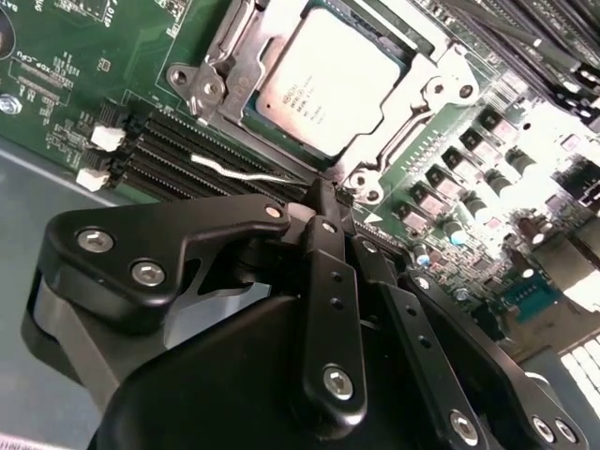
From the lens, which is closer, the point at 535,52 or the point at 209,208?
the point at 209,208

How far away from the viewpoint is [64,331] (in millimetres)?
71

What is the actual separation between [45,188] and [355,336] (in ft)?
0.473

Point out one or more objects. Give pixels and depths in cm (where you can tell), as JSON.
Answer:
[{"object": "thin silver wire lever", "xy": [236, 176]}, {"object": "cpu cover", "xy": [211, 83], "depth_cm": 13.6}]

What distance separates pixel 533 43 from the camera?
0.426ft

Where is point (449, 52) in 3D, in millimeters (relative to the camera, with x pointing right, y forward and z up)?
(54, 133, 61)

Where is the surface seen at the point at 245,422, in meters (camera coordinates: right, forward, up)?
(-0.008, 0.058, -0.031)

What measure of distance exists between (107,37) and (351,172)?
104mm

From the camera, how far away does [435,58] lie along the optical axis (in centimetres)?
13.4

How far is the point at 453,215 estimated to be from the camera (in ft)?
0.576

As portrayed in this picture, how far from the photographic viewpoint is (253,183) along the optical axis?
0.538 feet

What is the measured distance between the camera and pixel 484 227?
0.179m

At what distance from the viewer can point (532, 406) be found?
0.083 m

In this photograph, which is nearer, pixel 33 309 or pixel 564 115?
pixel 33 309

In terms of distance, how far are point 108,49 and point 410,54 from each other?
0.358 ft

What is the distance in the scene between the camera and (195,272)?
9.4 cm

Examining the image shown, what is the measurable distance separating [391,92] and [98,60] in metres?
0.109

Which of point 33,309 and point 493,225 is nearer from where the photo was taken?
point 33,309
